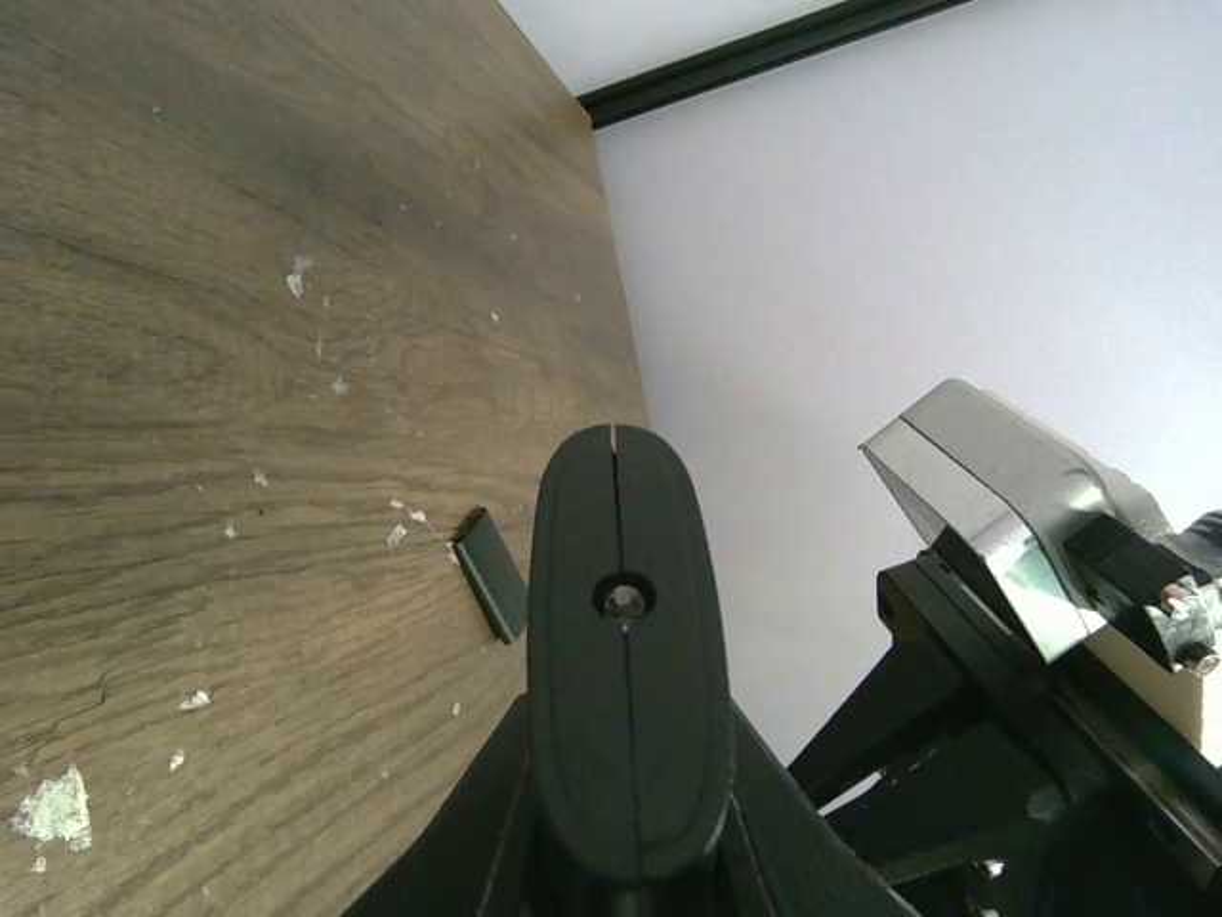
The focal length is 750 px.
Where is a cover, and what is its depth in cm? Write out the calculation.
Position in the image: (493, 574)
Edges: (464, 518), (520, 631)
Size in pixels = sqrt((520 - 464)^2 + (631 - 518)^2) = 126 px
Actual size ≈ 6.8 cm
Depth = focal length * actual size / size in pixels = 750 * 6.8 / 126 = 40.5 cm
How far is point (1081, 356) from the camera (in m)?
0.693
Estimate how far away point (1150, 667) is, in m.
0.152
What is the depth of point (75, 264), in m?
0.206
